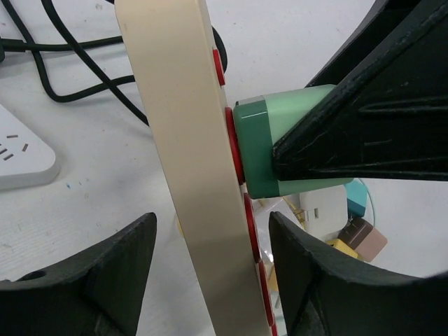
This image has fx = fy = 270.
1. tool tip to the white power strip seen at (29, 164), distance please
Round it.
18 centimeters.
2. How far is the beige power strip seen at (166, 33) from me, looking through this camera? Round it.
9 centimeters.
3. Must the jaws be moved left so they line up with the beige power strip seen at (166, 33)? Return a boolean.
True
